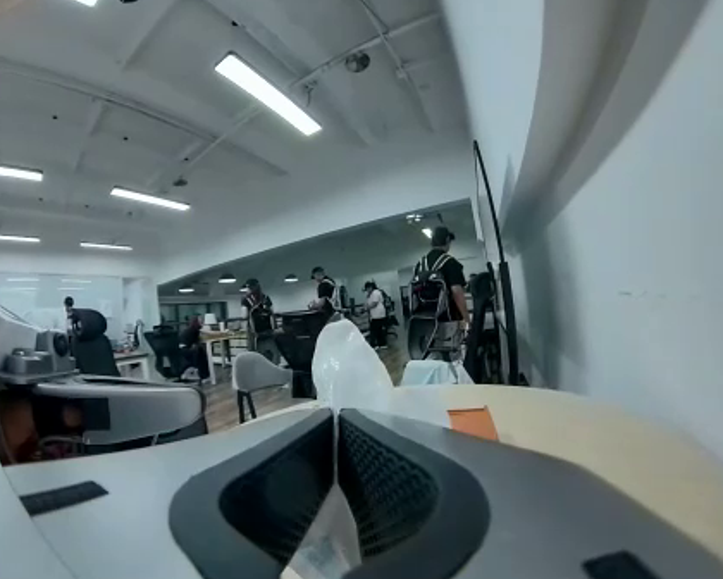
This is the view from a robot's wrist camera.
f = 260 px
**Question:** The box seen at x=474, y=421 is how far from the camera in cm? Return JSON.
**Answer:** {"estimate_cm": 43}

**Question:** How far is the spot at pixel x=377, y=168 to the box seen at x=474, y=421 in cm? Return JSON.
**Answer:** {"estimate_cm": 356}

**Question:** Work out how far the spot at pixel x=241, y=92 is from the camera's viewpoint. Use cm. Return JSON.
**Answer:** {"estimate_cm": 224}

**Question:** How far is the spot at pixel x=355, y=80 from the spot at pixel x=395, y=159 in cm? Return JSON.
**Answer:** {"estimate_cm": 128}

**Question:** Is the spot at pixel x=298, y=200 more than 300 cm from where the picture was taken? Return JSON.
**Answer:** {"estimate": true}

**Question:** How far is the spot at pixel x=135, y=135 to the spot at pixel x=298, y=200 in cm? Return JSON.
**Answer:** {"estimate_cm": 271}

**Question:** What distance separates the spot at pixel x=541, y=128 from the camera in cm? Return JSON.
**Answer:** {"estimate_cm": 60}

